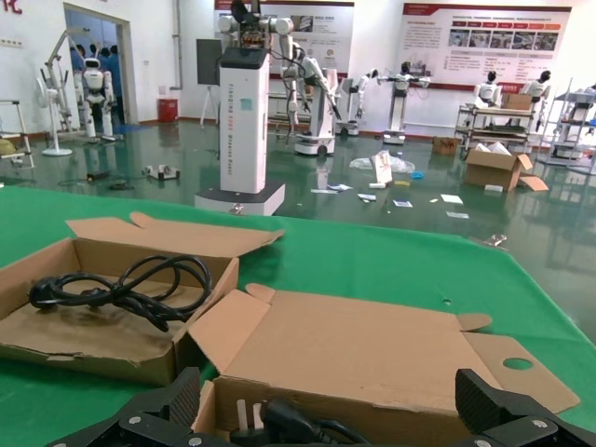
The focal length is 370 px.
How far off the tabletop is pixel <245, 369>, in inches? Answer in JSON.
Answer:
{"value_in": 1.7}
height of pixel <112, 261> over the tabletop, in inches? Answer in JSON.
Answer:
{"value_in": 0.8}
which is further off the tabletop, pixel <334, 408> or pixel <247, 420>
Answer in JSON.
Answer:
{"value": "pixel <334, 408>"}
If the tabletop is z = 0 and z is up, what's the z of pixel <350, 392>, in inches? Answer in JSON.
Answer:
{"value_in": 1.8}
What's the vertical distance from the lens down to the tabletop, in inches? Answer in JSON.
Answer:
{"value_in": 10.5}
